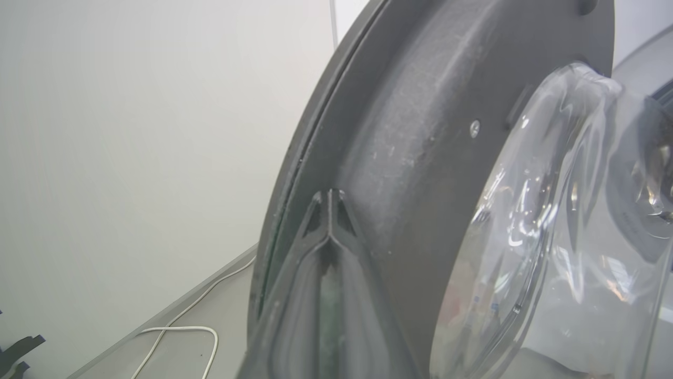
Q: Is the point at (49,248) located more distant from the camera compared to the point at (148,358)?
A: No.
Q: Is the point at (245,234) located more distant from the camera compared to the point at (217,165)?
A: Yes.
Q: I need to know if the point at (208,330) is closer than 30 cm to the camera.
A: No.
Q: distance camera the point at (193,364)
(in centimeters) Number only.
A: 65.0
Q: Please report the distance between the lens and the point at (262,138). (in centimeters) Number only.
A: 81.4
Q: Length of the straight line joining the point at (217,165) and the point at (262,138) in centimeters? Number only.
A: 16.9
